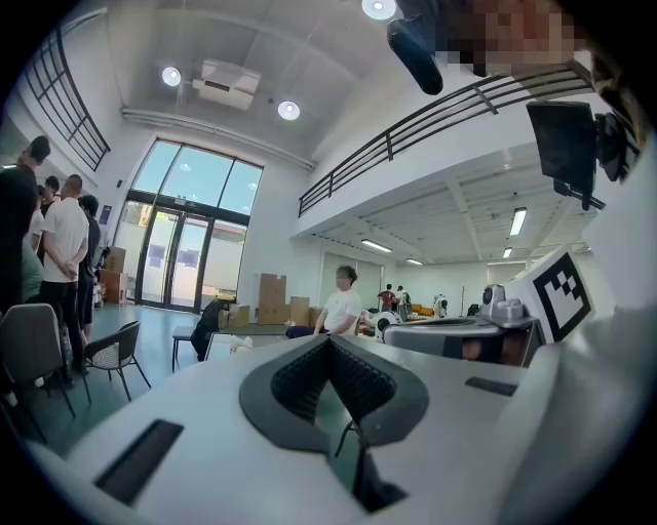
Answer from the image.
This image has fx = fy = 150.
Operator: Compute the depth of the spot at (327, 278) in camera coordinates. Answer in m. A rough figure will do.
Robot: 5.0 metres
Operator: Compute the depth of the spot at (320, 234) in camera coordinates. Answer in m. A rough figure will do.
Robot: 4.6 metres
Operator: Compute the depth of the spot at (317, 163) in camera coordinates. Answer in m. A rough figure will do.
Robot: 4.5 metres
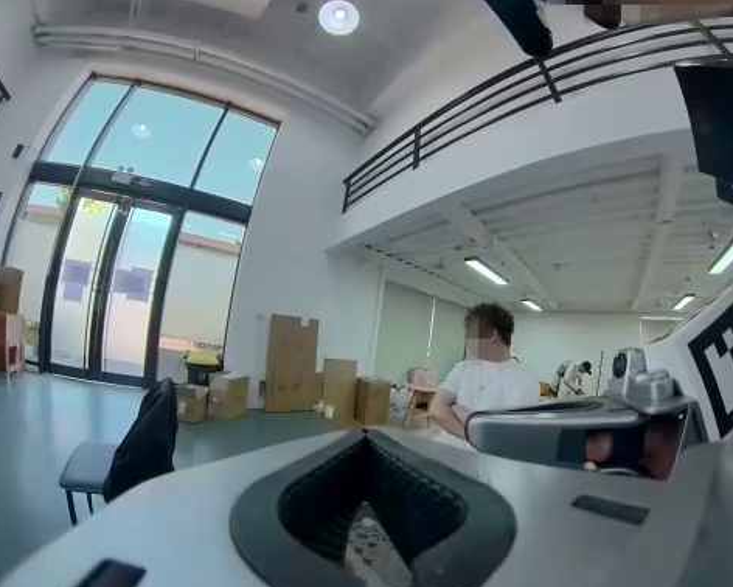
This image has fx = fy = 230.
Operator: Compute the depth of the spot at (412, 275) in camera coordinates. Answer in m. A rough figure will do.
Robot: 4.6 metres
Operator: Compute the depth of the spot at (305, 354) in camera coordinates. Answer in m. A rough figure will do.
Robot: 3.0 metres
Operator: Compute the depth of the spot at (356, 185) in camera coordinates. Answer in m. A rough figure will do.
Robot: 3.6 metres
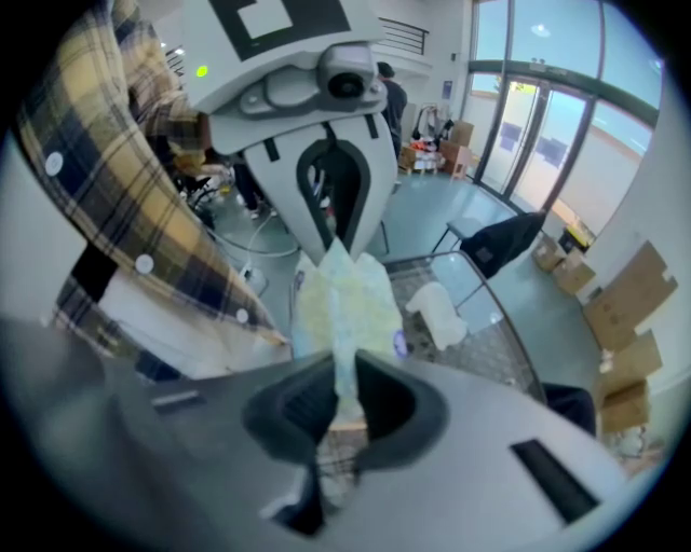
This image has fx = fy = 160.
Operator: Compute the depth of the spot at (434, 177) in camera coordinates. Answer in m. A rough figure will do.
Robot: 2.8 metres
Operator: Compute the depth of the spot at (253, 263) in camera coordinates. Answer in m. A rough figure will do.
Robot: 1.4 metres
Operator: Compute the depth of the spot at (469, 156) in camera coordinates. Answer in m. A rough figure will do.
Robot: 2.5 metres
